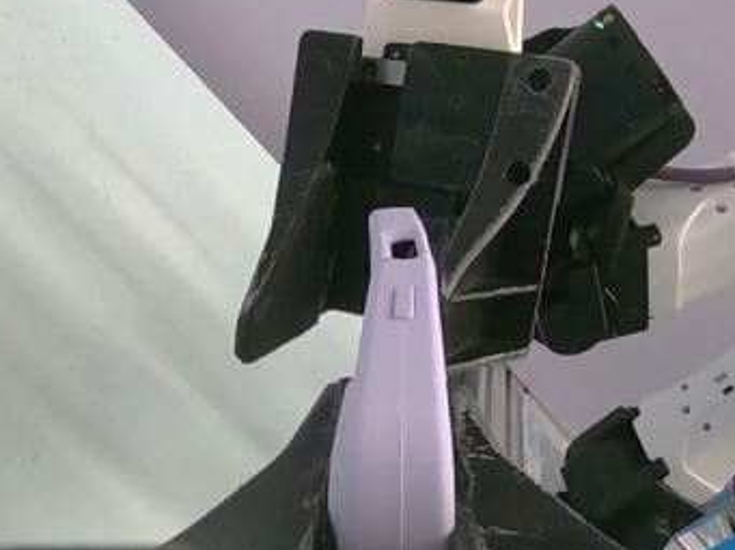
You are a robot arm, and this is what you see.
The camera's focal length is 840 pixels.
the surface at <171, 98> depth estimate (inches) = 27.0
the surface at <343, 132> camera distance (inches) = 11.8
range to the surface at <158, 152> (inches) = 24.1
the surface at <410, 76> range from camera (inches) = 11.7
